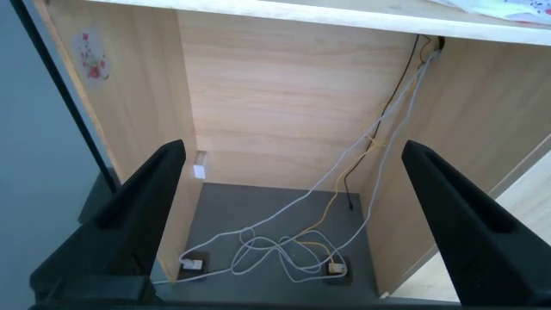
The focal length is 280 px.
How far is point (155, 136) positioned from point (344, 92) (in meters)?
0.54

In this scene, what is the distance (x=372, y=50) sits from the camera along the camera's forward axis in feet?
2.46

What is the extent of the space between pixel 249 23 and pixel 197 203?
27.33 inches

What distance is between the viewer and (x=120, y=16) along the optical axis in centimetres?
46.6

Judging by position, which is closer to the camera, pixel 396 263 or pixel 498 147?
pixel 498 147

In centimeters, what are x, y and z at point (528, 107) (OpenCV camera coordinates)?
(40.4, -8.9, 45.0)

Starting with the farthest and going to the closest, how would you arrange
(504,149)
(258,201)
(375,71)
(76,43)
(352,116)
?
(258,201) > (352,116) > (375,71) > (504,149) > (76,43)

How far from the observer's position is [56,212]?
1.08 meters

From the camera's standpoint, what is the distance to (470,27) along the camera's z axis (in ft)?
1.00

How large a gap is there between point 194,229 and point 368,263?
64.0cm

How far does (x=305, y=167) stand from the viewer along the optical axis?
3.631ft

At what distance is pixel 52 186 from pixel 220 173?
0.70 m

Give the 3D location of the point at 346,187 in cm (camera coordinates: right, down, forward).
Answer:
(29.8, 10.3, 117.6)

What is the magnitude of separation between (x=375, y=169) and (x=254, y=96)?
20.45 inches

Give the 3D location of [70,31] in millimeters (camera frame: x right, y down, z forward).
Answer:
(-263, -169, 364)

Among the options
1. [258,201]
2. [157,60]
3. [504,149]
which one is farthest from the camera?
[258,201]

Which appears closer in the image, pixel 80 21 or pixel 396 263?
pixel 80 21

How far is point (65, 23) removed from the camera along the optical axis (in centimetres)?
35.5

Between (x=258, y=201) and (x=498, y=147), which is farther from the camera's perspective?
(x=258, y=201)

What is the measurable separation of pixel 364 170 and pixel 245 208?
0.48 metres

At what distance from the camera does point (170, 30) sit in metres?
0.68

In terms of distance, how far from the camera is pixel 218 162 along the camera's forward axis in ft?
3.60

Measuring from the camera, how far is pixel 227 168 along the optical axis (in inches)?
44.14
